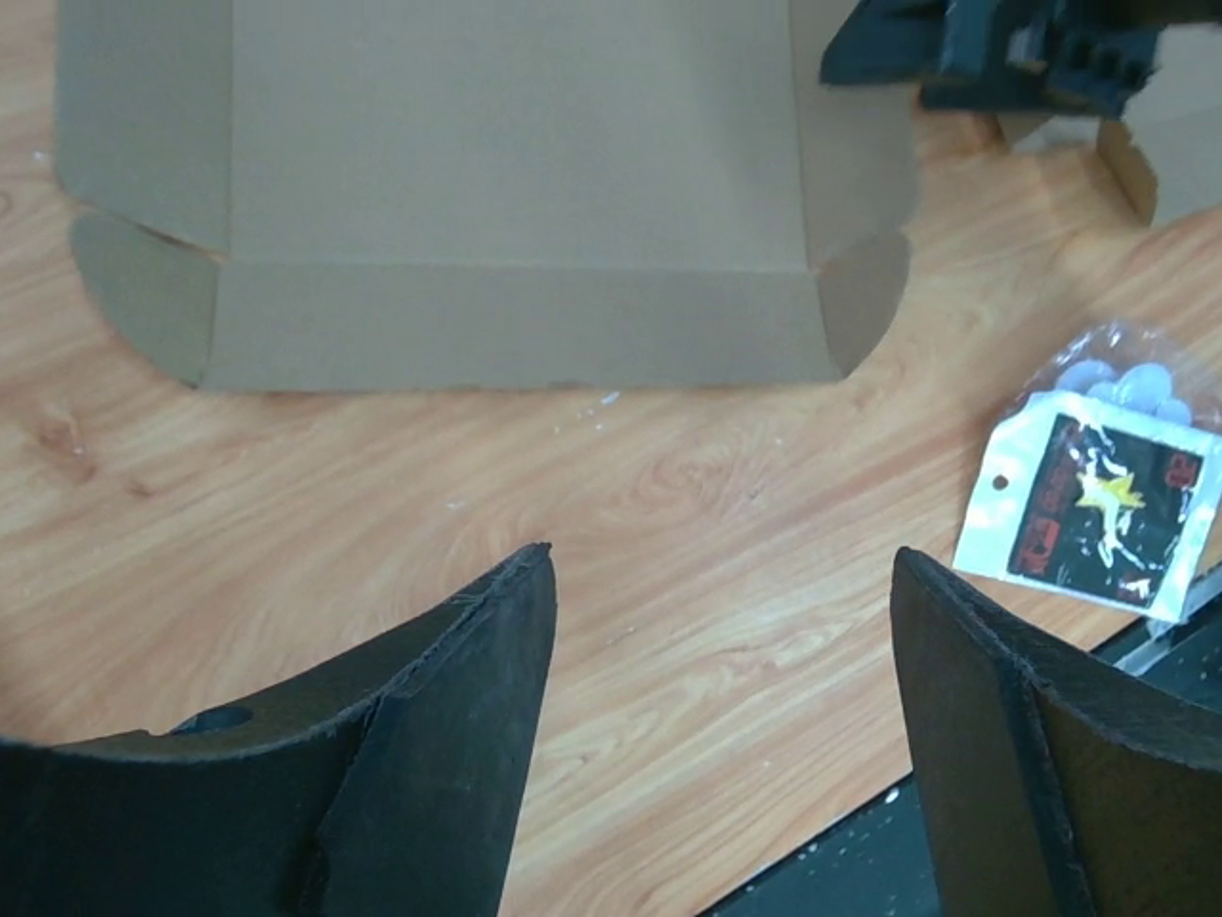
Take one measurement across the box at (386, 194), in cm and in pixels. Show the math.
Actual size: about 34.9 cm
Opposite edges: (71, 194), (915, 194)
Size in the image = 915 - 71 = 844 px
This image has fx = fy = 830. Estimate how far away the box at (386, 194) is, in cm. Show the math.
Distance = focal length * actual size / size in the image = 830 * 34.9 / 844 = 34.3 cm
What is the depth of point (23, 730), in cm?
29.8
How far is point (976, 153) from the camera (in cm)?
42.4
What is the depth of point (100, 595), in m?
0.31
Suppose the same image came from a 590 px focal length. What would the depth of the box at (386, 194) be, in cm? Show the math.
Distance = focal length * actual size / size in the image = 590 * 34.9 / 844 = 24.4 cm
